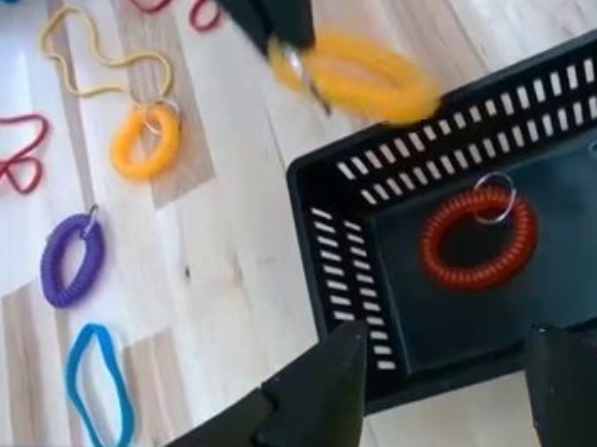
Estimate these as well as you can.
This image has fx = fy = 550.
Question: what's the gap in depth from the surface at (2,306) to the surface at (32,86)
Answer: Approximately 6.0 centimeters.

Question: The surface at (347,141) vs the surface at (207,12): is the first one nearer the camera? Return a boolean.
Answer: True

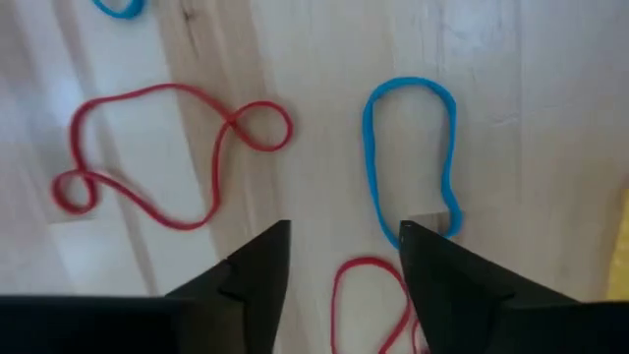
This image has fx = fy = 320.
Question: The surface at (379,309) vs the surface at (420,45): is the first one nearer the camera? Return a boolean.
Answer: False

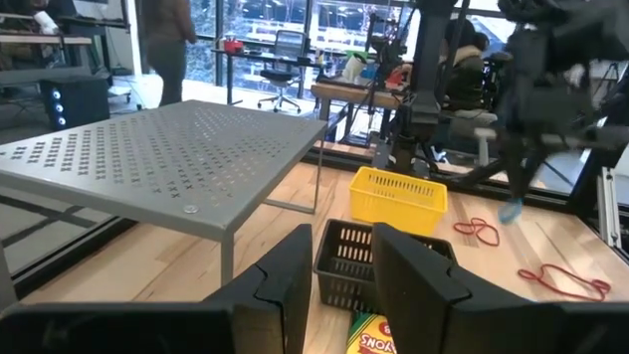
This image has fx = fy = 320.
Question: The surface at (393,233) vs the surface at (88,46): is the first one nearer the camera? Return a boolean.
Answer: True

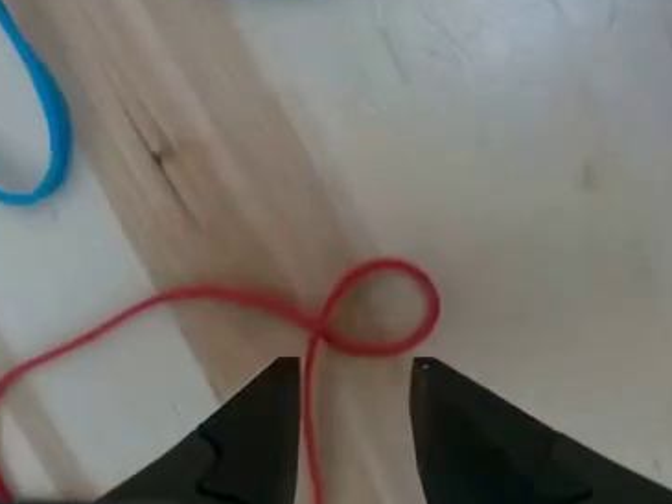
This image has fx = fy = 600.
Question: The surface at (203,83) vs the surface at (431,469): is the first one nearer the camera? Return a boolean.
Answer: False

